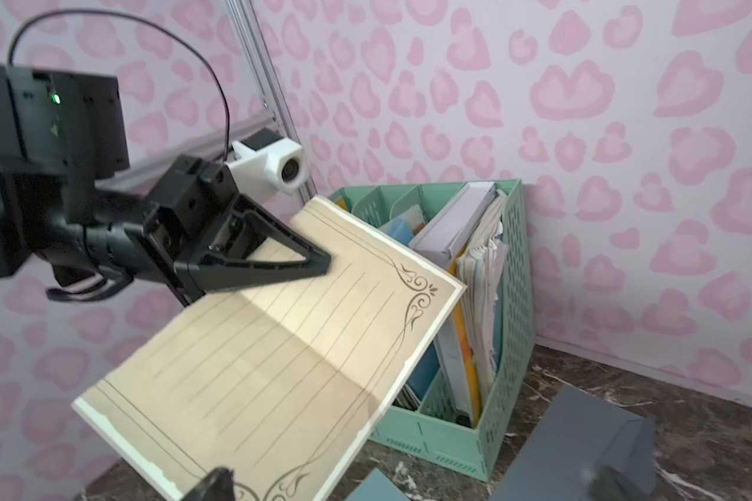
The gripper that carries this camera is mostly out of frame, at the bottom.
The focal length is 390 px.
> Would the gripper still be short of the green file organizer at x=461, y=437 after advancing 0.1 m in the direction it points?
yes
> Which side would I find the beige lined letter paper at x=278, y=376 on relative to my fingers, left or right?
left
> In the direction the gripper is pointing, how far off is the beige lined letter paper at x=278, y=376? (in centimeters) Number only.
11.5
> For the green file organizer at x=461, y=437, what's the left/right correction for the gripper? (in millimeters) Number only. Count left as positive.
-59
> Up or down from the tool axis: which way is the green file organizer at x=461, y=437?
down
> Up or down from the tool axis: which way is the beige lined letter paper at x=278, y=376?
down
